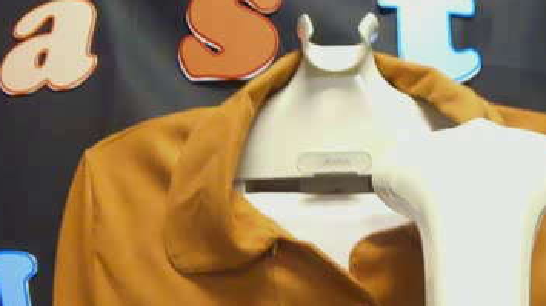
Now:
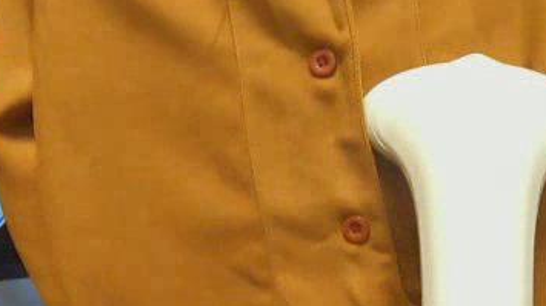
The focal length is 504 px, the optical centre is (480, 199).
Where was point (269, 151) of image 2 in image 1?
out of view
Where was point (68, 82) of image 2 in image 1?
out of view
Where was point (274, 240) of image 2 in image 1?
out of view
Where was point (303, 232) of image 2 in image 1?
out of view
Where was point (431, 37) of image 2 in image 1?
out of view
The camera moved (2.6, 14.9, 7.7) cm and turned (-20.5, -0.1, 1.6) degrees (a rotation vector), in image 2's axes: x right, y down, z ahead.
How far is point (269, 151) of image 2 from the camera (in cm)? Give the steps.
Match in image 1: out of view, so can't triangulate
Depth by eye ≈ 25.3 cm
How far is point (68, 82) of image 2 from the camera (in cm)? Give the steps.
Match in image 1: out of view, so can't triangulate
Depth by eye ≈ 22.0 cm
